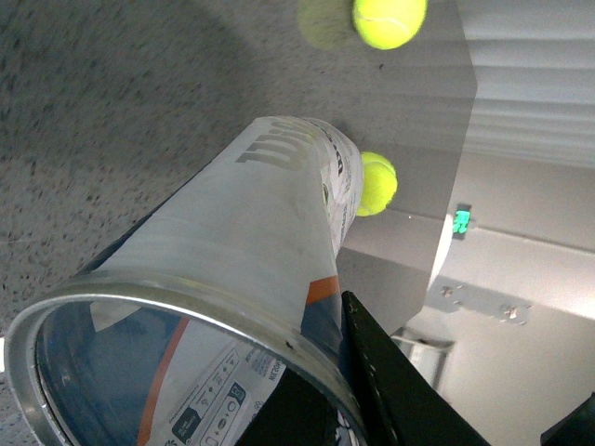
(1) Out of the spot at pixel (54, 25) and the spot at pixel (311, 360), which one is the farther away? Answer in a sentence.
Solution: I think the spot at pixel (54, 25).
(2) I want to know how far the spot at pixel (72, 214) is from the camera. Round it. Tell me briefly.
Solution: 18 centimetres or so.
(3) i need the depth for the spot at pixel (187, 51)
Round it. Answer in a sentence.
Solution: I'd say 21 centimetres.
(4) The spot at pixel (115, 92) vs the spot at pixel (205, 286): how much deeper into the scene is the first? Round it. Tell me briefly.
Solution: 11 centimetres farther.
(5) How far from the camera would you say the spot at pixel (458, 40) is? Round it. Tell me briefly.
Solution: Maybe 76 centimetres.
